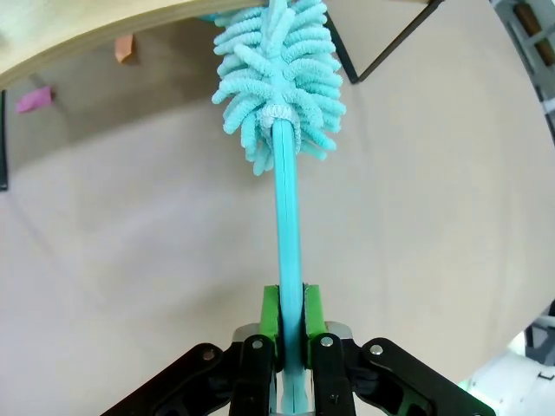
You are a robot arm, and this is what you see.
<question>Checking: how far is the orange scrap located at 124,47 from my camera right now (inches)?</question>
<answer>10.7 inches</answer>
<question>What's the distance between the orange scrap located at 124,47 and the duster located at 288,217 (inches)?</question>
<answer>11.2 inches</answer>
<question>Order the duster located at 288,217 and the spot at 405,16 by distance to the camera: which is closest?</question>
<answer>the duster located at 288,217</answer>
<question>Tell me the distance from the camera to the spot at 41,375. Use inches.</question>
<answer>8.8 inches</answer>
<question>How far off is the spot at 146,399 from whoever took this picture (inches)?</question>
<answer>3.0 inches</answer>
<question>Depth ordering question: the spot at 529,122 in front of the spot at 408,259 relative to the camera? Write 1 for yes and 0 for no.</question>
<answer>0</answer>
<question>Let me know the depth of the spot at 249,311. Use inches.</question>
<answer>11.0 inches</answer>
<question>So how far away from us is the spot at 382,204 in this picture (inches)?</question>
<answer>12.5 inches</answer>
